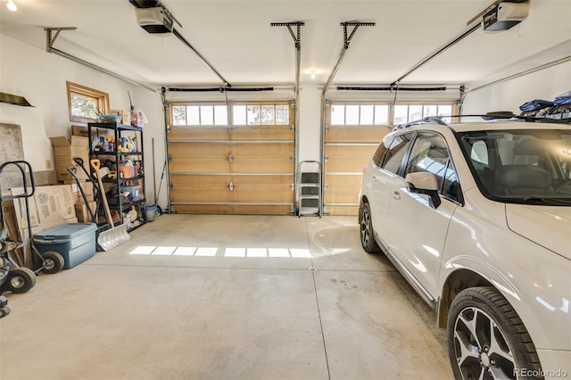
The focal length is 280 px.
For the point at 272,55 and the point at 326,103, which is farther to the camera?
the point at 326,103

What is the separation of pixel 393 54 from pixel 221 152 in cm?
382

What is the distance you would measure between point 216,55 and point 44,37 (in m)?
2.04

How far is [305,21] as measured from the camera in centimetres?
300

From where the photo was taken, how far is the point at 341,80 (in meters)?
5.48

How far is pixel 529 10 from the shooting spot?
263 cm

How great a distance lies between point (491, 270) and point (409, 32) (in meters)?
3.00

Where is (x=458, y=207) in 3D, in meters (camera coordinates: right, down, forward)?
(1.02, 0.10, 1.62)

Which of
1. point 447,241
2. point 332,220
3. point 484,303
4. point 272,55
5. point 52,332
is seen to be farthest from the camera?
point 332,220

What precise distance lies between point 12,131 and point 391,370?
464 centimetres

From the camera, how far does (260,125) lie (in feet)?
19.8

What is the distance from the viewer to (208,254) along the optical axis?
147 inches

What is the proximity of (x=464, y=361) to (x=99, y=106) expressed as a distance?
612 centimetres

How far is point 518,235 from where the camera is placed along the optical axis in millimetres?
1218

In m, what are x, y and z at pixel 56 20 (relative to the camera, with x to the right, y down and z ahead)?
(-2.44, -1.81, 2.94)

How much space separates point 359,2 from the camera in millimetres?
2592

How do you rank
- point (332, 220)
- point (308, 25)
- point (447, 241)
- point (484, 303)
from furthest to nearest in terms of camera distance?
point (332, 220), point (308, 25), point (447, 241), point (484, 303)

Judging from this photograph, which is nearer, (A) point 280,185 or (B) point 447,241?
(B) point 447,241

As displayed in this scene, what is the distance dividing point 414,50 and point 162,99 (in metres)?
4.93

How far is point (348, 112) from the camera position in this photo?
5.97 meters

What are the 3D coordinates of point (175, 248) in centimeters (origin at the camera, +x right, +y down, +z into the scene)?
(-159, 84, 397)

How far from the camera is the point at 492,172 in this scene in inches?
66.9

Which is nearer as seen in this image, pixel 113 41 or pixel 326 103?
pixel 113 41
